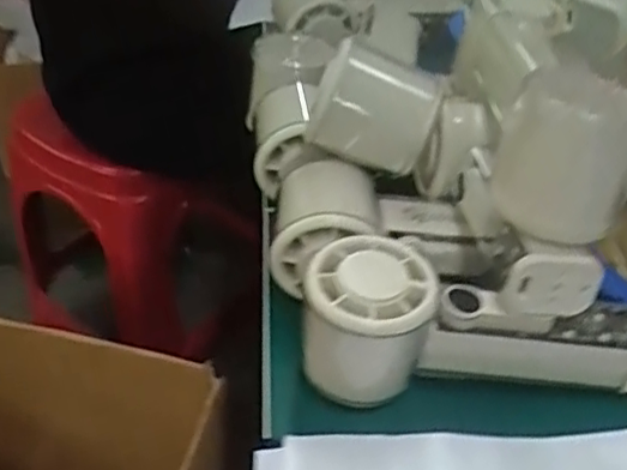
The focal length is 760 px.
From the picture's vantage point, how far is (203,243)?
1.368 meters

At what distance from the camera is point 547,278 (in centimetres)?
31.1

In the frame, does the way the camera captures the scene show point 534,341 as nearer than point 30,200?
Yes

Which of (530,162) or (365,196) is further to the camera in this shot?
(365,196)

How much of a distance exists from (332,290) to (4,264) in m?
1.264

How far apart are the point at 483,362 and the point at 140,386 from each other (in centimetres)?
55.0

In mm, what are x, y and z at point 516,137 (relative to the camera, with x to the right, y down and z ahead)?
(87, -42, 320)

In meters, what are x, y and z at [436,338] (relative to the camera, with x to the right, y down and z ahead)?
(0.055, 0.046, 0.332)

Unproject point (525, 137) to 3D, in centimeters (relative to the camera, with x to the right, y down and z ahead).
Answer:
(9.0, -4.1, 31.7)

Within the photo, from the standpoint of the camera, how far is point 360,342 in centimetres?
33.8

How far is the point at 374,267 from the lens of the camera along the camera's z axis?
12.87 inches

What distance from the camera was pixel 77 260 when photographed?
4.146 feet

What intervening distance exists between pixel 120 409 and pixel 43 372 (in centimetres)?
9.4

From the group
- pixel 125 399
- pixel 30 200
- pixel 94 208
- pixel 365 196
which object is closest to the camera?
pixel 365 196

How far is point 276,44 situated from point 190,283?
36.92 inches

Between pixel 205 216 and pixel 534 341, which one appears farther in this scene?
pixel 205 216

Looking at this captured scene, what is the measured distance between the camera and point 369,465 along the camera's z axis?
320 millimetres

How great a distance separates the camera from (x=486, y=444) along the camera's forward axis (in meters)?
0.325

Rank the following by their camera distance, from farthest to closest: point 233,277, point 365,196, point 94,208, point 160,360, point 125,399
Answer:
point 233,277 > point 94,208 > point 125,399 > point 160,360 > point 365,196

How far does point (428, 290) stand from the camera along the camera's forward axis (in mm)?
321

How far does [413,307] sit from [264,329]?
0.108 metres

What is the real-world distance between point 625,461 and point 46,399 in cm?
75.0

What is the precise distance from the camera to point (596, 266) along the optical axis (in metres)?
0.312
